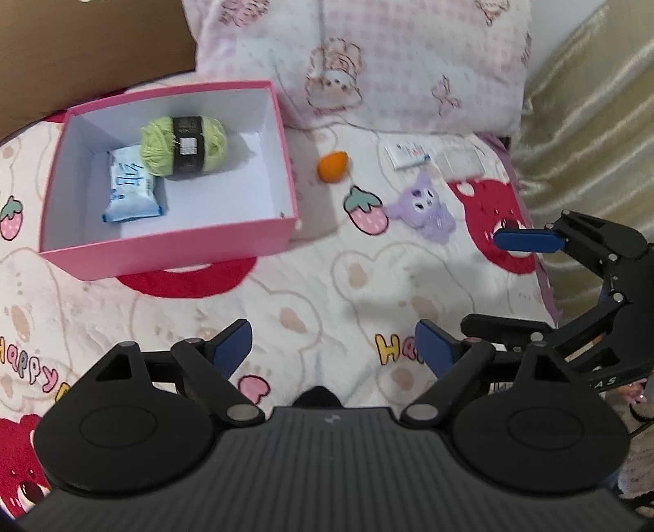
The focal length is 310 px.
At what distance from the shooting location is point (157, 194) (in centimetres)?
36.5

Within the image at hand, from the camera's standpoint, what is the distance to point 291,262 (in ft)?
1.286

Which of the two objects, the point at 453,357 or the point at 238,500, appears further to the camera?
the point at 453,357

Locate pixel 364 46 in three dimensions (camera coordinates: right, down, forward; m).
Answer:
(0.053, -0.321, 0.394)

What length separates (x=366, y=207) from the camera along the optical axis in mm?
452

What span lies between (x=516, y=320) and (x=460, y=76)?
0.489 meters

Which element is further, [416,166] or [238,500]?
[416,166]

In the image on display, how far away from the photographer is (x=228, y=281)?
35.9 cm

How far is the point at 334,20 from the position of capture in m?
0.356

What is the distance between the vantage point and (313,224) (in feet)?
1.381

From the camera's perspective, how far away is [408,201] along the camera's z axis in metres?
0.442

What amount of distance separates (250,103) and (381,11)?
248 mm

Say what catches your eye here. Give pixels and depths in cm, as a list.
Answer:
- blue tissue pack [131,186]: 33.3 cm
- small white packet [407,154]: 48.5 cm
- pink patterned pillow [368,61]: 41.1 cm
- pink box [172,256]: 30.6 cm
- orange sponge [333,165]: 42.2 cm
- green yarn ball [184,145]: 33.1 cm

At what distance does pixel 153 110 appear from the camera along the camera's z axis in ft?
1.066

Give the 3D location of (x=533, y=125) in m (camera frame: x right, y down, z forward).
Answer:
(0.659, -0.414, 0.763)

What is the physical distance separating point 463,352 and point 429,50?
50.4cm

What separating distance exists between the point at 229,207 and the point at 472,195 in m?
0.425

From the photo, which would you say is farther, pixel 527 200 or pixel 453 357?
pixel 527 200
